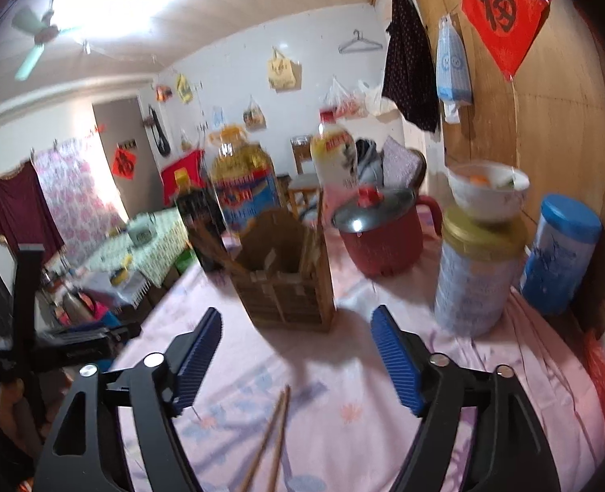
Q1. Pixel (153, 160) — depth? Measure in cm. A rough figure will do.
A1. 267 cm

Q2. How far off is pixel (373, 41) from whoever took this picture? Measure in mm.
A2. 1679 mm

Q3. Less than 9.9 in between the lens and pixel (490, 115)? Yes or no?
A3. no

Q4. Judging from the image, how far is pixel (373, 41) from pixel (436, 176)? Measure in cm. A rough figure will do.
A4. 160 cm

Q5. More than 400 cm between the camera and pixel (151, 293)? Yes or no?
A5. no

